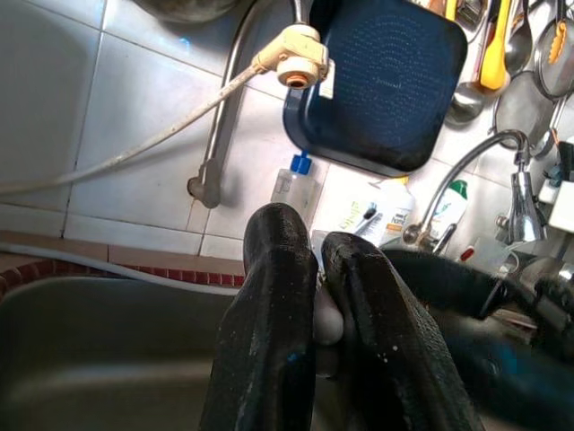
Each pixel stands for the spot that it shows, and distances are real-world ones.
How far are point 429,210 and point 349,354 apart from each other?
0.761 meters

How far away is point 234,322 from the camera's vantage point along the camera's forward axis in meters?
0.062

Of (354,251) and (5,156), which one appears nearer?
(354,251)

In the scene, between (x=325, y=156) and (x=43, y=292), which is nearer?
(x=43, y=292)

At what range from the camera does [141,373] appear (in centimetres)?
49.0

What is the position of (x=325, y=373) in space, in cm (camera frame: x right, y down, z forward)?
(0.7, 3.2, 7.2)

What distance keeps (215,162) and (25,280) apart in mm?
256

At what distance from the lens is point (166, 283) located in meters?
0.477

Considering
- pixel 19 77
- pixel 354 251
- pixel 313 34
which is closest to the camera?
pixel 354 251

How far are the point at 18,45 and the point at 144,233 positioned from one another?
0.903 ft

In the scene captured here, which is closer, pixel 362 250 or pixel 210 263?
pixel 362 250

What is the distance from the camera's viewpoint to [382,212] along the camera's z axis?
2.153ft

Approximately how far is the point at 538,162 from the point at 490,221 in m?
0.186

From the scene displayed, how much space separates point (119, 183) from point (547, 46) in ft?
2.916

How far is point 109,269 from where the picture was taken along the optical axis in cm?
44.9

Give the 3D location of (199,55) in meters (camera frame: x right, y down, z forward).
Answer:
(-0.126, -0.225, 0.510)

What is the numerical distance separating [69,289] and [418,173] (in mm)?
643

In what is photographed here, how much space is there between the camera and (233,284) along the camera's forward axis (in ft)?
1.762

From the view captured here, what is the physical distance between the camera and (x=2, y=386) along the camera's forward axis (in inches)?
14.67

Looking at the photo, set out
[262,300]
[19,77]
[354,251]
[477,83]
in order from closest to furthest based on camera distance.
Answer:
[262,300]
[354,251]
[19,77]
[477,83]

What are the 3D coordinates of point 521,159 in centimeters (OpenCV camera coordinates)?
(38.6, -9.0, 59.1)

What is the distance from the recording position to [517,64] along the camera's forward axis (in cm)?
71.6

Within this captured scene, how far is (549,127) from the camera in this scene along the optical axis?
85.8 cm
